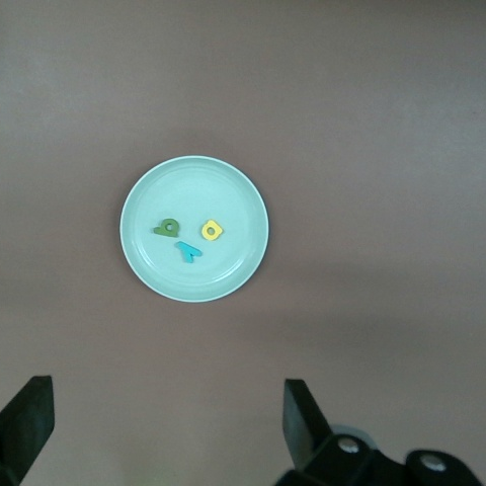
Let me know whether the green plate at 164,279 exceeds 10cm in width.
yes
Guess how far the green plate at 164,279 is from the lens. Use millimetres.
556
